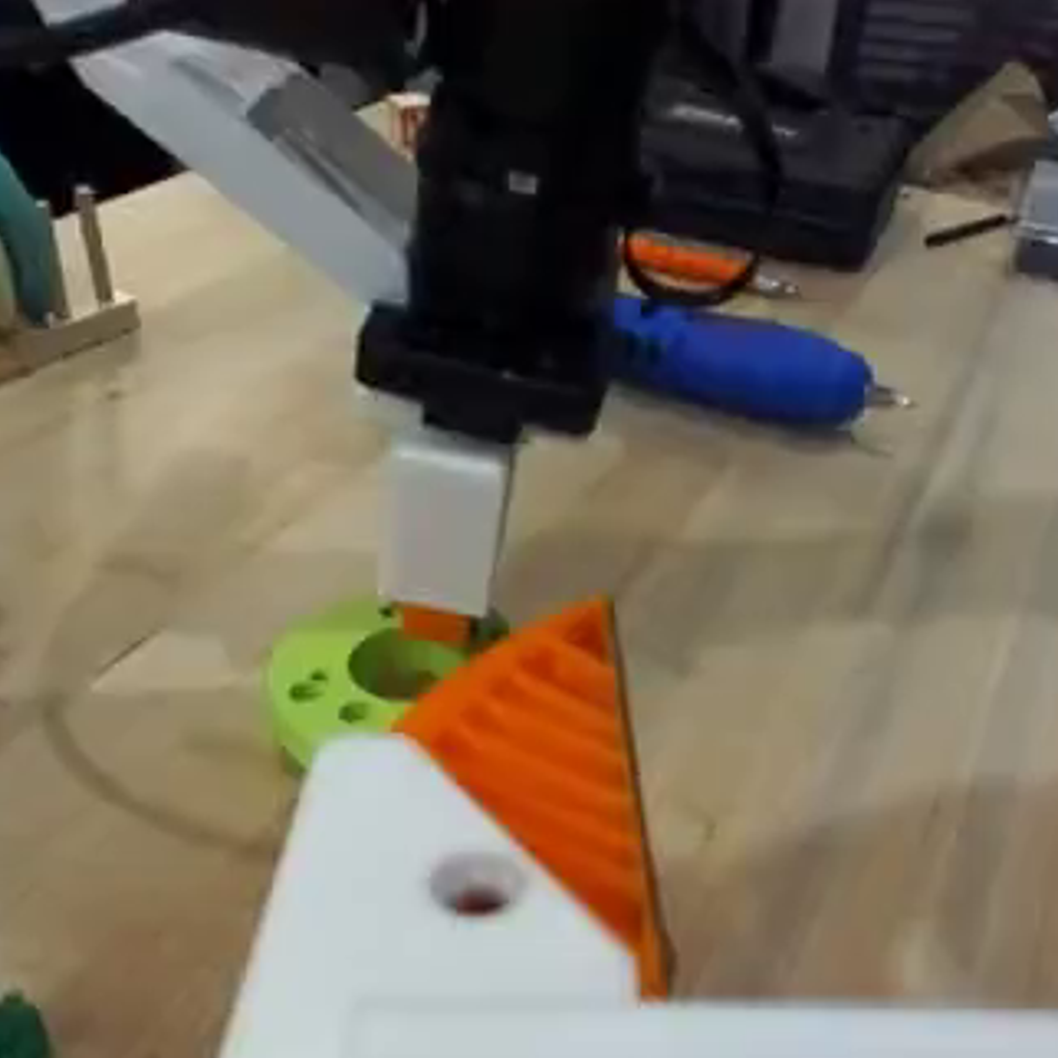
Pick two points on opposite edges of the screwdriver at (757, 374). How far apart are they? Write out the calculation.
True span ≈ 4.5 cm
Endpoints: (749, 415), (767, 325)
Span in pixels = √((767 - 749)² + (415 - 325)²) = 92 px
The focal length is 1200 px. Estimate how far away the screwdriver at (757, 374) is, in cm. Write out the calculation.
Depth = focal length · true span / span in pixels = 1200 · 4.5 / 92 = 58.7 cm
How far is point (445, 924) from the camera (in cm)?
12.4
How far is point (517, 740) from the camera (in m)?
0.158
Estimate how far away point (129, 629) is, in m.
0.429
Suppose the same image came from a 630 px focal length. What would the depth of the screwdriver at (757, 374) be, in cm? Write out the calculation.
Depth = focal length · true span / span in pixels = 630 · 4.5 / 92 = 30.8 cm
